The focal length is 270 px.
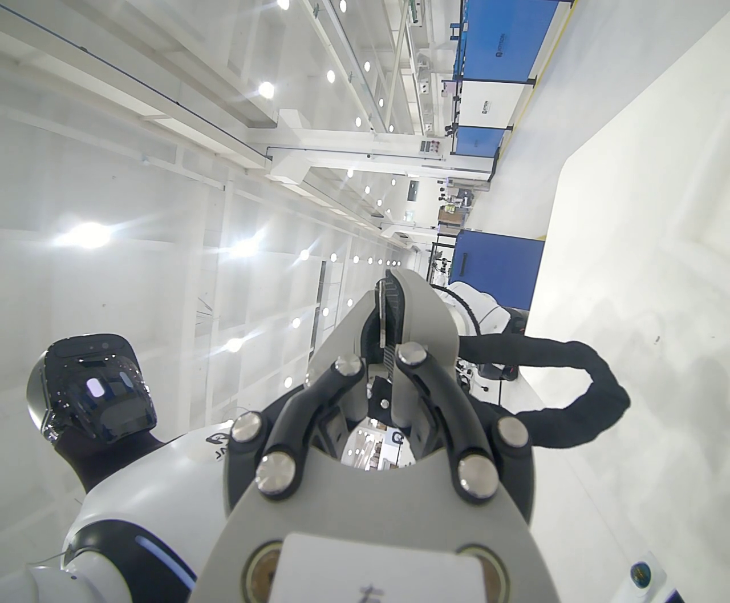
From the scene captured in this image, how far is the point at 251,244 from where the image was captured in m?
3.756

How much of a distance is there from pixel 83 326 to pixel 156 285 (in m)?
0.696

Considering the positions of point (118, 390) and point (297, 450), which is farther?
point (118, 390)

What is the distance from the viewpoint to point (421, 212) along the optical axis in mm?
5170

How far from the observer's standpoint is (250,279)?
3849 millimetres

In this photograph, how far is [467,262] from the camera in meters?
1.401

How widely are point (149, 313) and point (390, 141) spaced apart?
3.552 m

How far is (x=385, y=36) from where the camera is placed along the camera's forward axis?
4602 mm

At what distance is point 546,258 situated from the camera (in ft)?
2.333

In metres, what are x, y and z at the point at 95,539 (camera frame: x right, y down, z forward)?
(-0.302, 0.299, 0.278)

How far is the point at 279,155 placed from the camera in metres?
3.557

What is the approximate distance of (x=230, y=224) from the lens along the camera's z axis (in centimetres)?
341.1

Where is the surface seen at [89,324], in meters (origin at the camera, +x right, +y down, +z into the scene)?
(-2.343, 0.343, 2.318)

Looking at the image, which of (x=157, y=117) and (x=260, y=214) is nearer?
(x=157, y=117)

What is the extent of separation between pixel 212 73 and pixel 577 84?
10.737 feet

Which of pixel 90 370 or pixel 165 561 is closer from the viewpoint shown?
pixel 165 561

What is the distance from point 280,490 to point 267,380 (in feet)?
16.217

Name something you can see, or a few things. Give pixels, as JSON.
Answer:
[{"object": "key", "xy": [382, 321]}]
